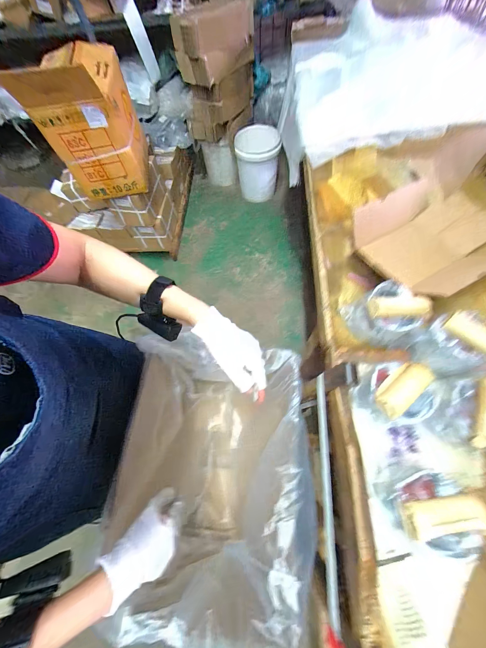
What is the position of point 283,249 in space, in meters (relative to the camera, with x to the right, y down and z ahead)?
(0.272, -0.497, 1.601)

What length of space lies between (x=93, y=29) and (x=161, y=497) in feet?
8.314

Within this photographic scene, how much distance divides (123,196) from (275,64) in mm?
1189

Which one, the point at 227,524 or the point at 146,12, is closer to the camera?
the point at 227,524

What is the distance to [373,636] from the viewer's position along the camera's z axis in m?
0.258

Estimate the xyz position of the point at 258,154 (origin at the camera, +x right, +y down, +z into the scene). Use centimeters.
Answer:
(9.7, -105.0, 148.7)

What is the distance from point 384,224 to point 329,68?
34.79 inches

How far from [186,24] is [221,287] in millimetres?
1154

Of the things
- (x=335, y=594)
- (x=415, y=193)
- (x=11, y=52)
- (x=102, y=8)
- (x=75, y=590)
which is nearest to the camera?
(x=75, y=590)

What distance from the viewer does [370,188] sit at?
28.57 inches

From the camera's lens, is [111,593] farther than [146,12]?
No

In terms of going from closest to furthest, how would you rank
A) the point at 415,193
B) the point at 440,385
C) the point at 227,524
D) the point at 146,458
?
the point at 440,385, the point at 146,458, the point at 415,193, the point at 227,524

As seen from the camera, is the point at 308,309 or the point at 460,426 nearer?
the point at 460,426

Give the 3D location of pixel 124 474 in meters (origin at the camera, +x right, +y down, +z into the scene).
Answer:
(-0.228, 0.288, 0.459)

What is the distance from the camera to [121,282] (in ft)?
1.162

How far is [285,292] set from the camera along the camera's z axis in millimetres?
1459

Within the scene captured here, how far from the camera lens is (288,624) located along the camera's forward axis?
36.4 cm

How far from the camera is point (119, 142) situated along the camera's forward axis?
955 millimetres

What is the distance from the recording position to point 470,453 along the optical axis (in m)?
0.397

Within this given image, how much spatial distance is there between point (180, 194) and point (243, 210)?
468mm

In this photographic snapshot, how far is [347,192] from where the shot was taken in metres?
0.717

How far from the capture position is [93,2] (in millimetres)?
1337

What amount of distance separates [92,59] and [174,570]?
1667 mm
